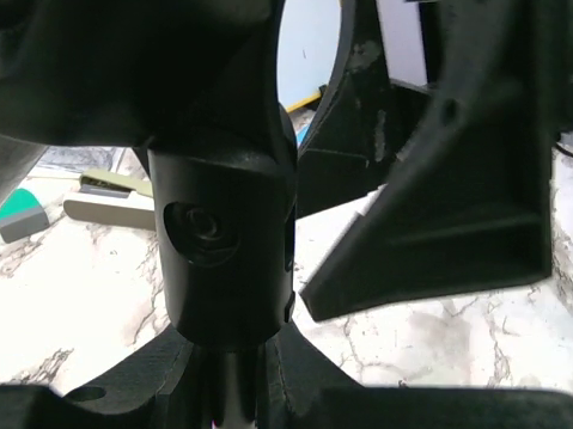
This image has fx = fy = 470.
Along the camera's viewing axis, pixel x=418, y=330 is 15.6 inches out.
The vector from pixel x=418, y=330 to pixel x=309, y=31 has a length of 16.2 inches.
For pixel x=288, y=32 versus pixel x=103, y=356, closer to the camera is pixel x=103, y=356.
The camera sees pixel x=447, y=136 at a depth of 5.6 inches.
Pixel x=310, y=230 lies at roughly 18.7 inches from the camera.
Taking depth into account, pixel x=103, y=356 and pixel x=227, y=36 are 13.3 inches apart.
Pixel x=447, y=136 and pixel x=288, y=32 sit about 19.8 inches from each other.
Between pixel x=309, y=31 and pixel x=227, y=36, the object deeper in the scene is pixel x=309, y=31.
